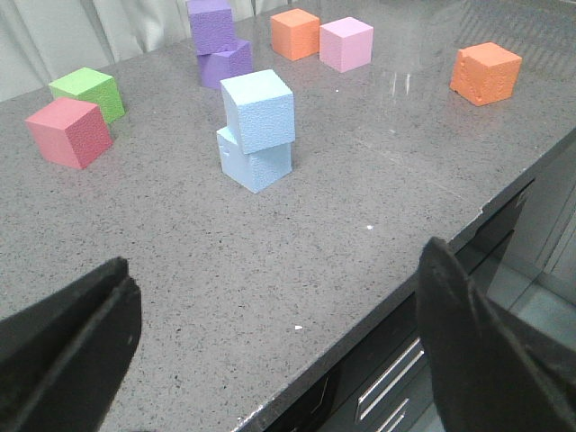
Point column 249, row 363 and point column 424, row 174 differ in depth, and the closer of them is point column 249, row 363.
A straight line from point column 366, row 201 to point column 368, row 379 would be 233 millimeters long.
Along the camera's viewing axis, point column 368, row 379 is 556 millimeters out.
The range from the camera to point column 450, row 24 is 845 millimeters.
